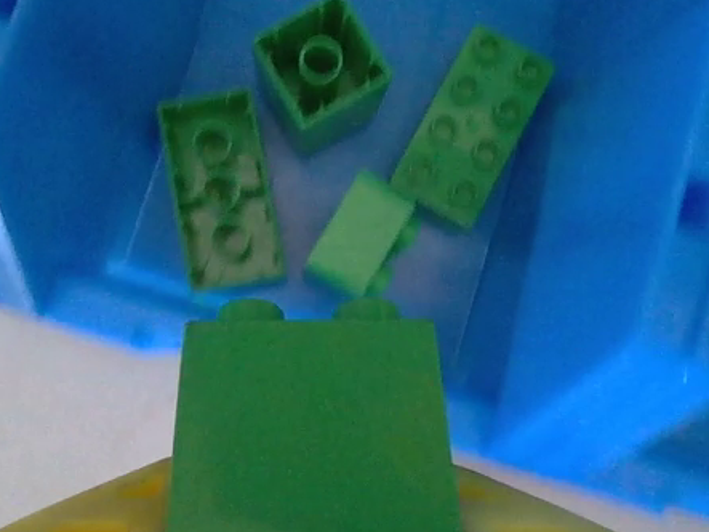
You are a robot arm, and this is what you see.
1. How wide should I open the fingers to get around the green brick seen at (460, 149)?
1.2 in.
2. Give me the longest visible dimension of the green brick seen at (460, 149).
2.5 in.
3. depth from camera for the green brick seen at (460, 149)
8.3 in.
